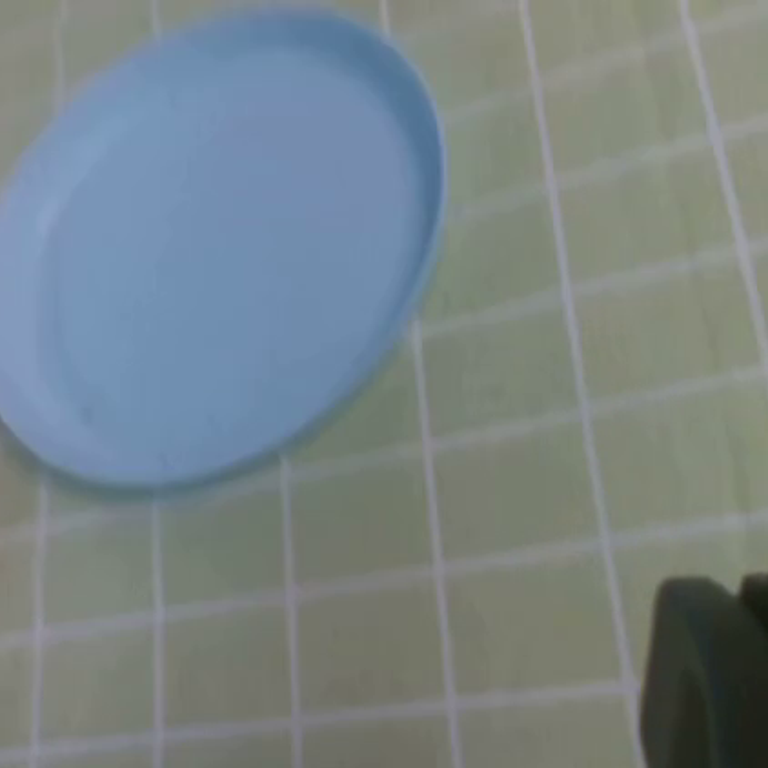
- Before I do anything, I need to know how wide the blue plate is.
- Approximately 0.19 m.
